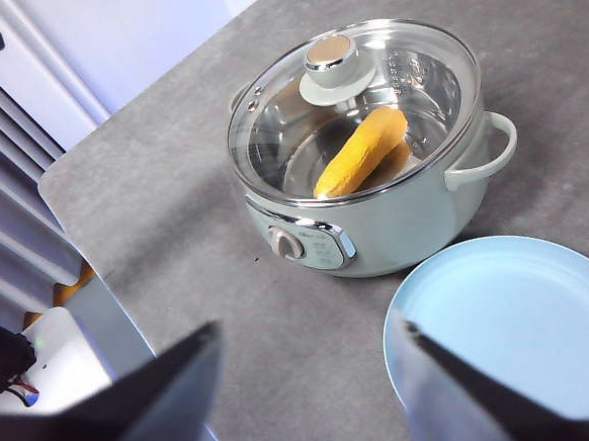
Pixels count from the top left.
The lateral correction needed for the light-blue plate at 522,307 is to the right.
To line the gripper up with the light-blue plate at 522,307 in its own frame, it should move 186 millimetres to the right and 126 millimetres down.
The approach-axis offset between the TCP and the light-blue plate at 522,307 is 234 millimetres.
